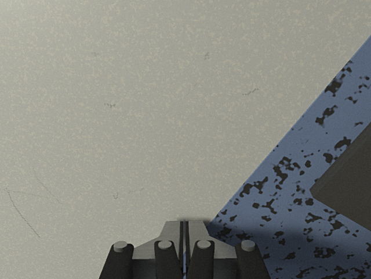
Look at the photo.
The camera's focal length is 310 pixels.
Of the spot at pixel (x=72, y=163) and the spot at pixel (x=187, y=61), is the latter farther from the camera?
No

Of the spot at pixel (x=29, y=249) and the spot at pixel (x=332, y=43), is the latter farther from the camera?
No

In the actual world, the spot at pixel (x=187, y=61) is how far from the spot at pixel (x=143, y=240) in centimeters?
8.1 cm

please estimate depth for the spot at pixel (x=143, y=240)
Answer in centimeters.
14.0 cm

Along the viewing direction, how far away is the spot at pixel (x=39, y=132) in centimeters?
12.4 cm

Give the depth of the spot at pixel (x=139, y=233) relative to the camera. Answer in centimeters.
13.9 cm

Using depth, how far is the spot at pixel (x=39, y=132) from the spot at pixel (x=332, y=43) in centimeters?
11.1 cm

